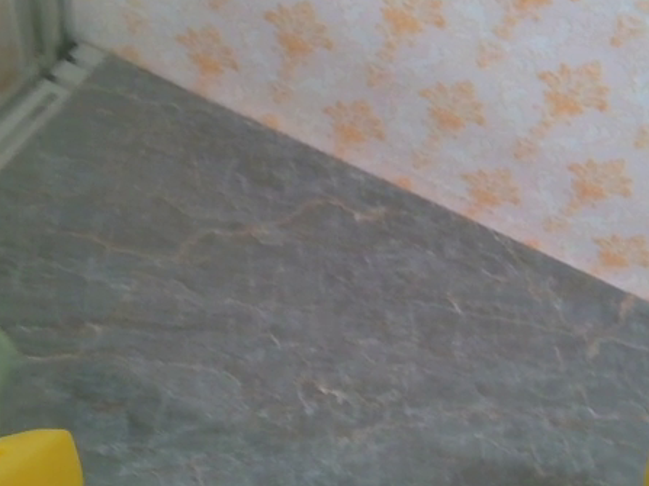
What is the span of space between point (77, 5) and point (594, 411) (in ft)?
1.88

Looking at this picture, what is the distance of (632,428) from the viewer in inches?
18.51

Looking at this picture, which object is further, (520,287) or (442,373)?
(520,287)

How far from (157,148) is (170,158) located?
0.047ft

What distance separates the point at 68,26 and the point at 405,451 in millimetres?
468

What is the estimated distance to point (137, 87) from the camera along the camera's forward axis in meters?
0.52

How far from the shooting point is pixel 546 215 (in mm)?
525

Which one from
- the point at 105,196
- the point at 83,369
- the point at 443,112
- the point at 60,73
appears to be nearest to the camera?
the point at 83,369

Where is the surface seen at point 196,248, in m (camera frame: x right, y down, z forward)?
(-0.098, 0.005, 0.446)

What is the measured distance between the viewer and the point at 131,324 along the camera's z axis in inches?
15.78

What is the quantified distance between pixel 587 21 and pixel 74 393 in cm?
42.2

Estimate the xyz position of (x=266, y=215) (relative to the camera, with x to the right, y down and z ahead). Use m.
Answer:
(-0.048, -0.023, 0.481)

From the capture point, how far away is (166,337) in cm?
40.3

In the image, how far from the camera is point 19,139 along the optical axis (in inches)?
17.98

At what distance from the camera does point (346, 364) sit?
1.408ft

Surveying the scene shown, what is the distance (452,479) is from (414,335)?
11.2cm

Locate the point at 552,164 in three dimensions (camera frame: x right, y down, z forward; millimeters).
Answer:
(197, -68, 482)

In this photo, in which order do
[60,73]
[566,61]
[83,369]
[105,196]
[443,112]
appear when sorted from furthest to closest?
1. [60,73]
2. [443,112]
3. [105,196]
4. [566,61]
5. [83,369]

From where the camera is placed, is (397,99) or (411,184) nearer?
(397,99)

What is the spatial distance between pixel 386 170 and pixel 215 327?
22.6 centimetres

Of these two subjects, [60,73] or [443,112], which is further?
[60,73]

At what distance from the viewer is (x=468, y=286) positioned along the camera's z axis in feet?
1.65

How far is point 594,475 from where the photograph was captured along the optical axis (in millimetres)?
438
